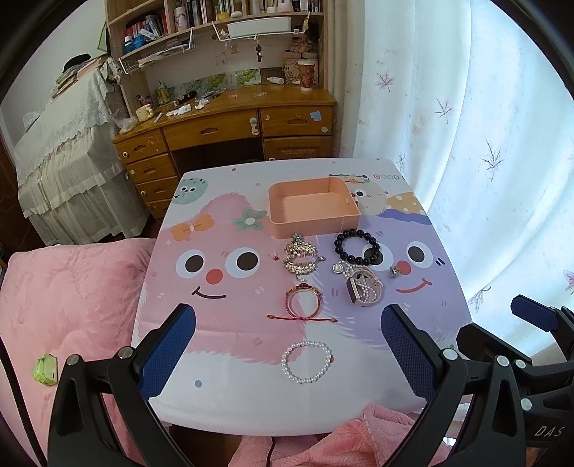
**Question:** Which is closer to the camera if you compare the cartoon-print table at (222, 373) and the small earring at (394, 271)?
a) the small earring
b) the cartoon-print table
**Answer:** b) the cartoon-print table

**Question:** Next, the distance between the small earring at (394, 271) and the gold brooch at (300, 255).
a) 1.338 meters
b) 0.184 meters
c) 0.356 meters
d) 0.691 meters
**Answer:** b) 0.184 meters

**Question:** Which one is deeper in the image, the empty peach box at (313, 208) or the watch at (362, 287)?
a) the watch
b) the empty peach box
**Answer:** b) the empty peach box

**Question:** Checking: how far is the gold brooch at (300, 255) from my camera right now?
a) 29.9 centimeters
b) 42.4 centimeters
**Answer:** b) 42.4 centimeters

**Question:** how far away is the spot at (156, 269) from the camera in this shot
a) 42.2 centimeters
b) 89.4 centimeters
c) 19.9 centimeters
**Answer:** a) 42.2 centimeters

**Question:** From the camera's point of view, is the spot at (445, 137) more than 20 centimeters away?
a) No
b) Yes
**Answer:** b) Yes

